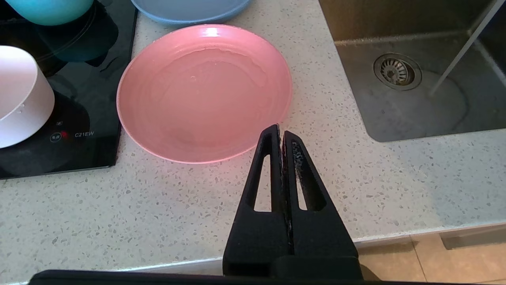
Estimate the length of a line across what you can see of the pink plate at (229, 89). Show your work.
Real span ~ 20.2 cm
Endpoints: (117, 108), (291, 79)
Span in the image = sqrt((291 - 117)**2 + (108 - 79)**2) = 176 px
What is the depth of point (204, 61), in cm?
35.6
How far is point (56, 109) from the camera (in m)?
0.320
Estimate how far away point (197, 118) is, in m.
0.315
